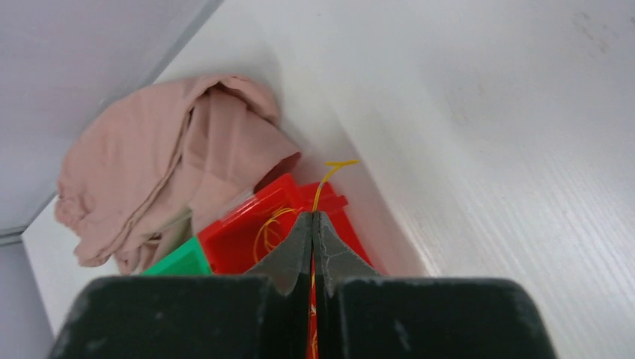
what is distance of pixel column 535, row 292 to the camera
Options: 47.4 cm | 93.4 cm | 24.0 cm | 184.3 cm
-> 24.0 cm
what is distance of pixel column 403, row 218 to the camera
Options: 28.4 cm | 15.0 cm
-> 28.4 cm
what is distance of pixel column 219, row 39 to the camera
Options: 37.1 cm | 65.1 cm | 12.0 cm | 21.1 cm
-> 37.1 cm
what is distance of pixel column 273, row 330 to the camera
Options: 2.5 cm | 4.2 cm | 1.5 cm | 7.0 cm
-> 4.2 cm
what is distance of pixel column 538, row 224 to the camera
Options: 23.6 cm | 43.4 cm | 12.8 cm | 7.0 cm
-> 23.6 cm
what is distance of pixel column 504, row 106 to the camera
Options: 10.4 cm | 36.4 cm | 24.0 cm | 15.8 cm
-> 24.0 cm
